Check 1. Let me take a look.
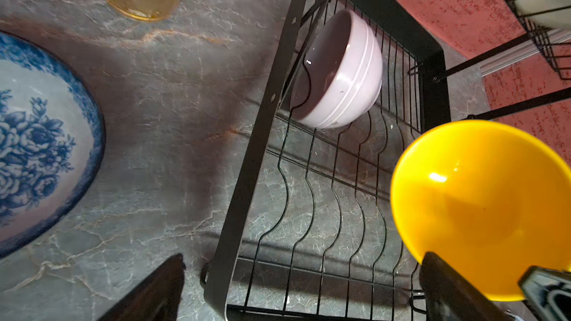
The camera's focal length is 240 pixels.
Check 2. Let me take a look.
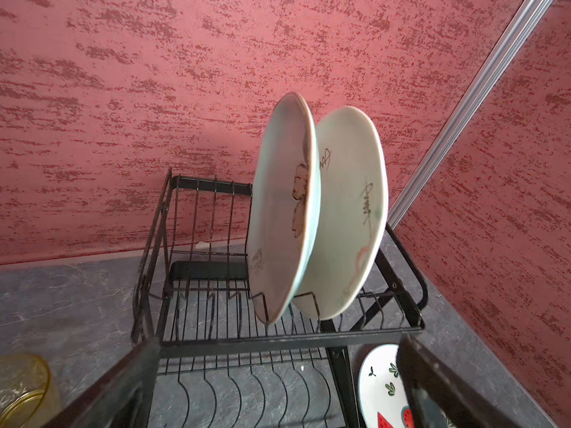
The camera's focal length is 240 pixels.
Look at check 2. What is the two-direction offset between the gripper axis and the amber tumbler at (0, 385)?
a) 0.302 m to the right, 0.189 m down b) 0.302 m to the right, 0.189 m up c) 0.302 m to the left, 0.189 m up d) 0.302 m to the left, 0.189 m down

d)

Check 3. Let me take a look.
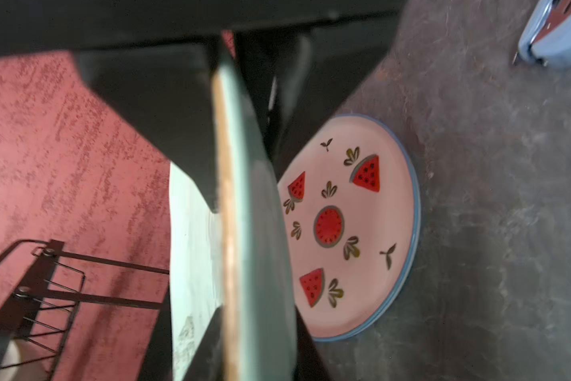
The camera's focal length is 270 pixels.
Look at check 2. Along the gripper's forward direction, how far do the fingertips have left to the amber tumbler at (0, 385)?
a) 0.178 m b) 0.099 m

b)

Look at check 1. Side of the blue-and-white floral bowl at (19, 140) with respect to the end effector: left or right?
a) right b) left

b)

